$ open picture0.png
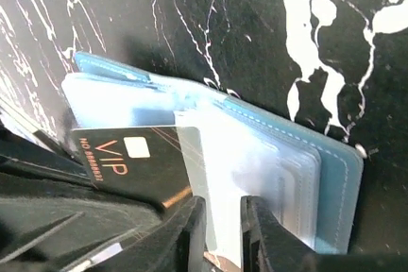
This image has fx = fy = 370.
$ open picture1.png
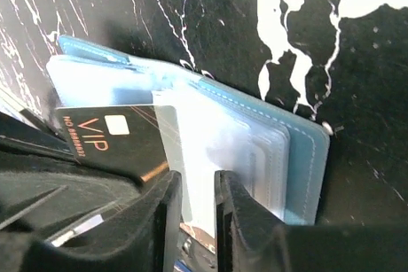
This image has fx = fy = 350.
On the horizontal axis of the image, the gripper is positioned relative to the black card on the right.
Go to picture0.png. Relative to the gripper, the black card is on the left.
